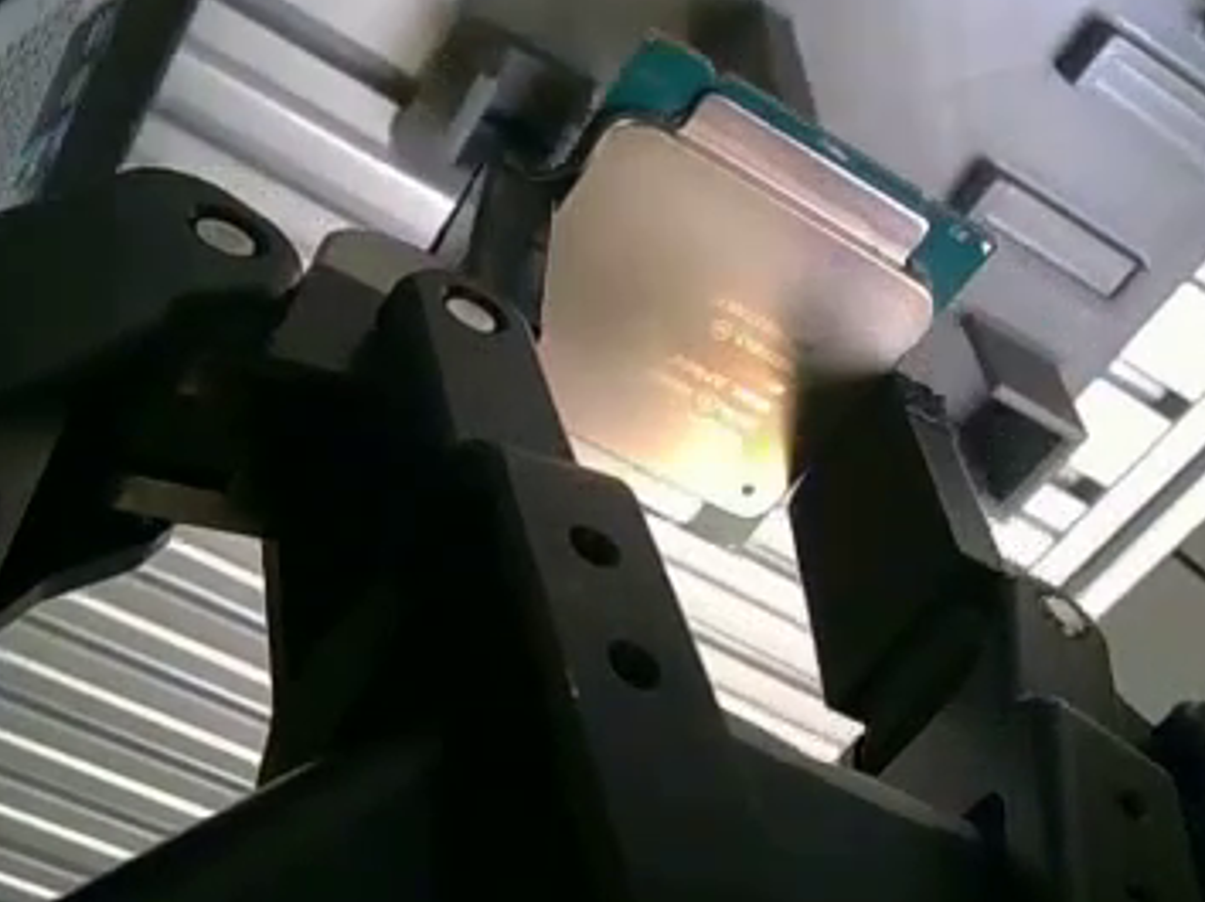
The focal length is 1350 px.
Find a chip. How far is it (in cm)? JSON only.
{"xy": [747, 277], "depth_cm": 13.5}
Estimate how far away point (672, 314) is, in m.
0.137
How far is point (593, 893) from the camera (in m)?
0.063
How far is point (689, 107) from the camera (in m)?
0.135
